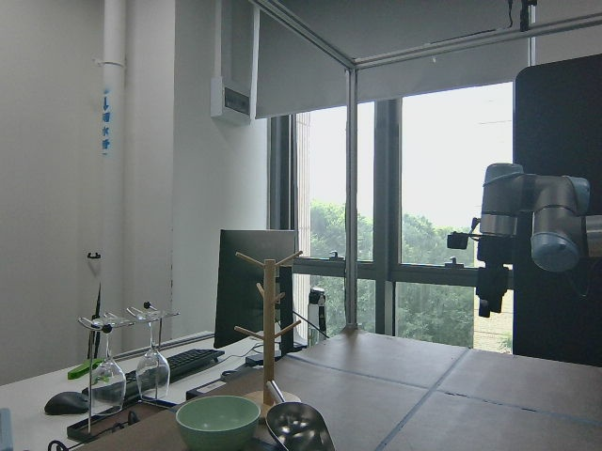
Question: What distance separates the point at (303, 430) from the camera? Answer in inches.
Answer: 28.2 in

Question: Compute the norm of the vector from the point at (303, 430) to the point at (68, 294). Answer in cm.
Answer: 232.7 cm

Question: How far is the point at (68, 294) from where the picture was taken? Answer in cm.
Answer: 258.6 cm

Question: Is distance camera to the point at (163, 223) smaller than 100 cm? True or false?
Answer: False

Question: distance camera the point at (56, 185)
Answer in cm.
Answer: 252.8 cm

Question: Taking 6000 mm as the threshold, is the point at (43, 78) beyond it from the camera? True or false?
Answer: False

